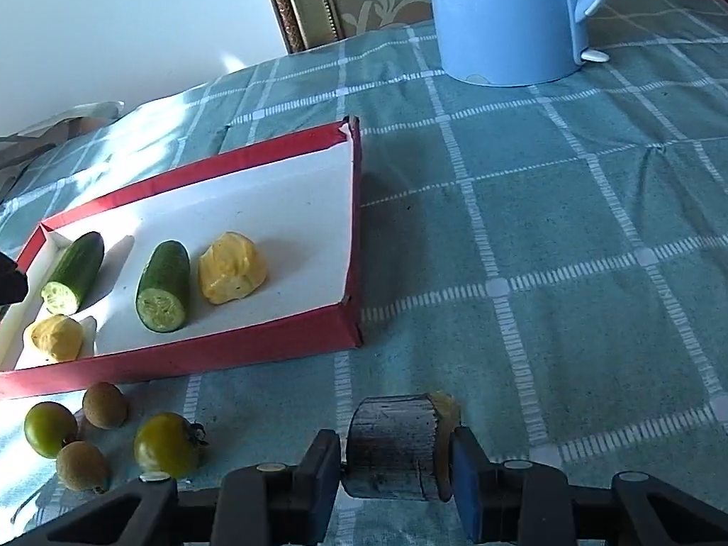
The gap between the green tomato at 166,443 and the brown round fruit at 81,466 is 3 centimetres.
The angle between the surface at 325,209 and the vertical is 87°.
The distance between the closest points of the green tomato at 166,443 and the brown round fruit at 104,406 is 4 centimetres.
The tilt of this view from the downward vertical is 48°.
